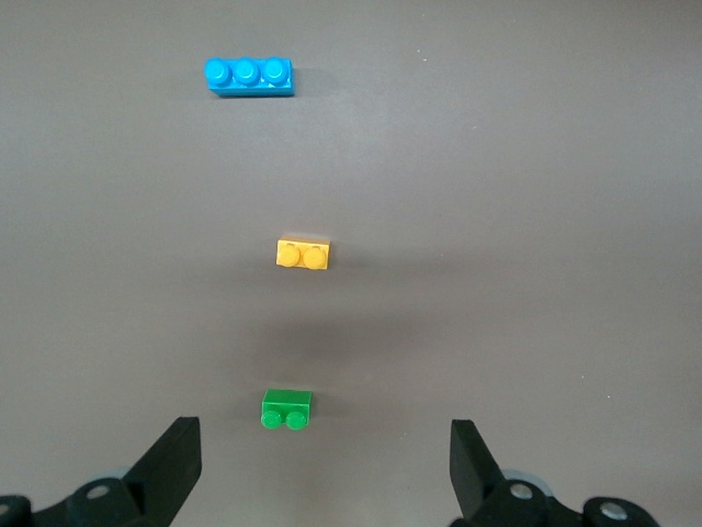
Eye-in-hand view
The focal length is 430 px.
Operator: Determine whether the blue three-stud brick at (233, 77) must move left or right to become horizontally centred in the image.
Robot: right
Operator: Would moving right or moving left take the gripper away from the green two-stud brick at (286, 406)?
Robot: right
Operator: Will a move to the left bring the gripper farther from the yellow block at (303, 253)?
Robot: no
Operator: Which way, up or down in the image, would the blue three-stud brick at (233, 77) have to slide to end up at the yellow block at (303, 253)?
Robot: down
